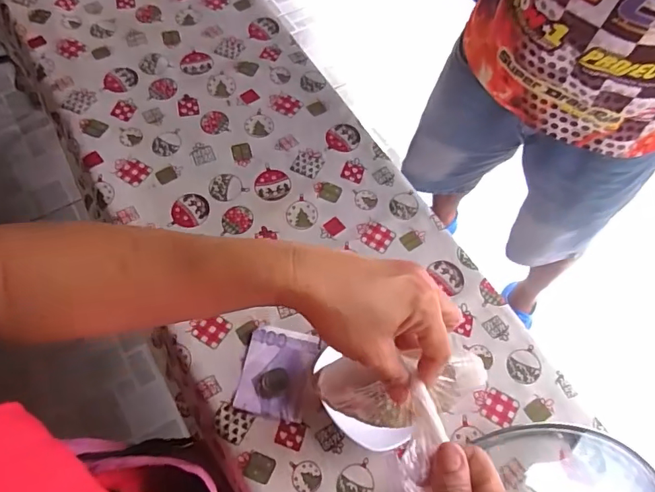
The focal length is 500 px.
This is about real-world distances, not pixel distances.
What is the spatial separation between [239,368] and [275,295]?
0.21m

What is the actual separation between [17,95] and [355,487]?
5.330ft

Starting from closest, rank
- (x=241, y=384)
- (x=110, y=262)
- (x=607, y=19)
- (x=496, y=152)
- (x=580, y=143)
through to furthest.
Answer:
1. (x=110, y=262)
2. (x=241, y=384)
3. (x=607, y=19)
4. (x=580, y=143)
5. (x=496, y=152)

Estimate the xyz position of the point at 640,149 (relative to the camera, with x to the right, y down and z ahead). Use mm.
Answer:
(461, -141, 734)

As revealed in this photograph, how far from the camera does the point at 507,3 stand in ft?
2.25

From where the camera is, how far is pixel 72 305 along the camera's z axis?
0.30 m

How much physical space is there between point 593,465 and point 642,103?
1.536 feet

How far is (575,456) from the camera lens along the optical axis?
0.46 metres

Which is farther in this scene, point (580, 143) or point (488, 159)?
point (488, 159)

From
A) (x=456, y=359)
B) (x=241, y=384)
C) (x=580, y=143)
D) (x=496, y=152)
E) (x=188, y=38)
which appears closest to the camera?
(x=456, y=359)

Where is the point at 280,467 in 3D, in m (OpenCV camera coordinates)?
(-0.042, 0.199, 0.449)

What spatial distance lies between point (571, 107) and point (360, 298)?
1.834ft

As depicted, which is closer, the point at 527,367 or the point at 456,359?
the point at 456,359

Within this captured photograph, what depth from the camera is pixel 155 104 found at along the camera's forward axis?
61.9 centimetres

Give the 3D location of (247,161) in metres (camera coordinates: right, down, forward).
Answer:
(-0.096, -0.101, 0.594)

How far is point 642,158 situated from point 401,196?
0.43 metres

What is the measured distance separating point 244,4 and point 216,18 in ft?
0.15

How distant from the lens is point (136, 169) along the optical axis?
578 mm

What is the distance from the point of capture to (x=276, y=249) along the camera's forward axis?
305 millimetres

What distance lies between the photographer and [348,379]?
0.39 m

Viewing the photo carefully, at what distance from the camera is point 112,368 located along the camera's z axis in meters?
1.23

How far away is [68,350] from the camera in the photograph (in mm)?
1222

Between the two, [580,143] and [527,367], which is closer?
[527,367]
